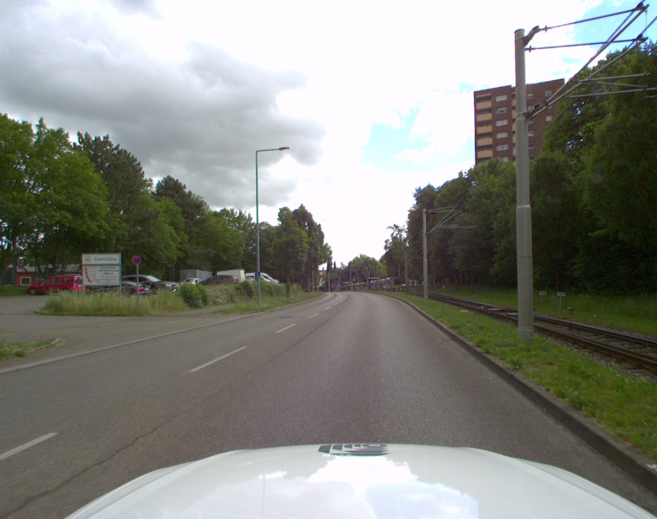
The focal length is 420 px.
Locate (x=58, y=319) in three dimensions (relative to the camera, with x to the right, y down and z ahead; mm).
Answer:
(-12397, 2779, 19897)

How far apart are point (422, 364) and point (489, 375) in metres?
1.29

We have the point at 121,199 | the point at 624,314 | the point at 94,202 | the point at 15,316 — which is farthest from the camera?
the point at 121,199

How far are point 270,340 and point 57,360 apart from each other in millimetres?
4864

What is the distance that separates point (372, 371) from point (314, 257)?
43.6 meters

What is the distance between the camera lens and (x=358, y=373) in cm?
708

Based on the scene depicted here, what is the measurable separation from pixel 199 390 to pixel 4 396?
8.93 feet

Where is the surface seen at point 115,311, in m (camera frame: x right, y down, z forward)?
(-10.57, 2.61, 21.47)

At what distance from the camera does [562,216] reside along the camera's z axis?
86.8 feet

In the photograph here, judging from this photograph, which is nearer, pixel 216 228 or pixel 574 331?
pixel 574 331

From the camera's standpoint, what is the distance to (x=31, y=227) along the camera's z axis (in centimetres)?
3983

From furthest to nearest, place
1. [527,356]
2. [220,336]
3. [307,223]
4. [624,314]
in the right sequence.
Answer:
[307,223]
[624,314]
[220,336]
[527,356]

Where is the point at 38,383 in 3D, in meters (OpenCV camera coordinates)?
(-4.66, 1.99, 6.92)

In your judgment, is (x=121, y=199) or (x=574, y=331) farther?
(x=121, y=199)

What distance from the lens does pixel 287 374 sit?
7119mm

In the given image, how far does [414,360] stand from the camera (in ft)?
26.5

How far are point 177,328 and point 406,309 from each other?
12.4 metres

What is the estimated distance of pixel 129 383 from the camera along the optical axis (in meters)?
6.90

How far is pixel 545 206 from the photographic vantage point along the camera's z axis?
26835 millimetres

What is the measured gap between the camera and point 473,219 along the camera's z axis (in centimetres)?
4864

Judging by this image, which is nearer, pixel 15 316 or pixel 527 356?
pixel 527 356

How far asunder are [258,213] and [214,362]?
797 inches

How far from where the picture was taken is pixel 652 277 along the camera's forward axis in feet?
78.0
